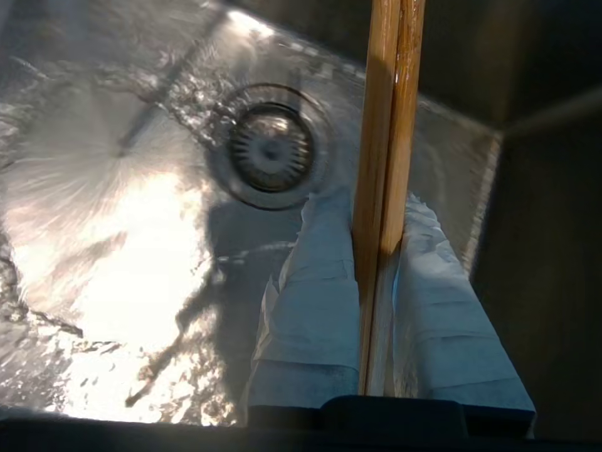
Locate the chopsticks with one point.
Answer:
(389,120)

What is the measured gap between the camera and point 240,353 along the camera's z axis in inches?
14.47

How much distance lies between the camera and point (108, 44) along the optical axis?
14.09 inches

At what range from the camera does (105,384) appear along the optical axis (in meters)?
0.339

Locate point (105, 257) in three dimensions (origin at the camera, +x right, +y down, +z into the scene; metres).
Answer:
(-0.162, 0.026, 0.348)

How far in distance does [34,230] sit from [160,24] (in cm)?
20.5

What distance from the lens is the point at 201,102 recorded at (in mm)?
376

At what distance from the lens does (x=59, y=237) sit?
34.1 cm

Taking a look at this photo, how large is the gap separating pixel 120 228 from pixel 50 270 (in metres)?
0.061

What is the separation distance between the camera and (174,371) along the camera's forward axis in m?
0.353

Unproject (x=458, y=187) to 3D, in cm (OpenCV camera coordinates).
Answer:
(17.3, -4.2, 43.1)

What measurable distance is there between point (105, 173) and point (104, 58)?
99mm

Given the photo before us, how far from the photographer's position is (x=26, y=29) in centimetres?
34.4

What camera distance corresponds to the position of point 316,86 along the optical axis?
401 mm

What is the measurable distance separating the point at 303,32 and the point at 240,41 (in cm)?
6.0
